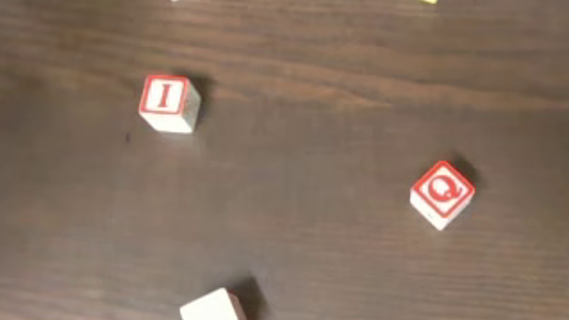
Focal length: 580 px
The spot at (168, 138) is how far from the camera?
A. 9 cm
B. 20 cm
C. 44 cm
C
closer to camera: the spot at (81, 147) or the spot at (214, 297)?
A. the spot at (81, 147)
B. the spot at (214, 297)
B
distance the spot at (109, 211) and the spot at (168, 138)
A. 3 cm
B. 7 cm
C. 1 cm
B
What's the distance from my viewpoint to the spot at (115, 142)?
A. 14 cm
B. 25 cm
C. 45 cm
C
Let me know the depth of the spot at (109, 211).
A. 12 cm
B. 43 cm
C. 23 cm
D. 81 cm
B
Let me know the depth of the spot at (59, 190).
A. 44 cm
B. 29 cm
C. 19 cm
D. 13 cm
A
